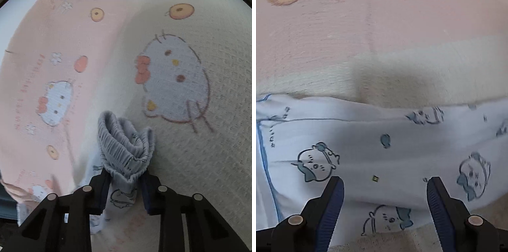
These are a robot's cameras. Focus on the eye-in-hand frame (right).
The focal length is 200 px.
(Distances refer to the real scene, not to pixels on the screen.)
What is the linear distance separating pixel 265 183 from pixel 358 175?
8.2 cm

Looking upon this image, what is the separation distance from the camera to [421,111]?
18.7 centimetres

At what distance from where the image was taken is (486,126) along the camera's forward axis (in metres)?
0.194

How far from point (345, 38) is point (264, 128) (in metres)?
0.144

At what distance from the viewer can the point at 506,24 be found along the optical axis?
1.000 ft

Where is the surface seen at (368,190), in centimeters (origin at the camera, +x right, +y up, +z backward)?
(-1.1, -5.1, -15.4)

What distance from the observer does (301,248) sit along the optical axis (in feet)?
0.208

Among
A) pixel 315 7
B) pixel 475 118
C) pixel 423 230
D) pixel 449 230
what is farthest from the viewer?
pixel 315 7

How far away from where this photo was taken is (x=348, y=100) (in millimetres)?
197

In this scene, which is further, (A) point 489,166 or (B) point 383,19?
(B) point 383,19

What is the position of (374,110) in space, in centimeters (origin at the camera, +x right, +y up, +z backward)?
(-0.7, 1.4, -18.3)

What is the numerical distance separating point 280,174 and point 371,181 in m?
0.077

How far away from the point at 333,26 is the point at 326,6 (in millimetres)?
46

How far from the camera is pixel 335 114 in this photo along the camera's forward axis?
0.567ft

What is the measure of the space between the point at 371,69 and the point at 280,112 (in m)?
0.106

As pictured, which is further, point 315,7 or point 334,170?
point 315,7

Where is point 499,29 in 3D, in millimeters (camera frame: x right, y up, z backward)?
(213, 175, -290)

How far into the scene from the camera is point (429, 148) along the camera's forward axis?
0.179 metres

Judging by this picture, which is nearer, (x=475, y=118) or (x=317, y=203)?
(x=317, y=203)

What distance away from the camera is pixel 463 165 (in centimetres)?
17.6

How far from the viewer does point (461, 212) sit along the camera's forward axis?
0.265ft

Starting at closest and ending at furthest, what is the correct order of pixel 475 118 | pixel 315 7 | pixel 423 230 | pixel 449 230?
pixel 449 230 → pixel 423 230 → pixel 475 118 → pixel 315 7

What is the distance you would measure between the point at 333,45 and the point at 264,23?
11.8cm
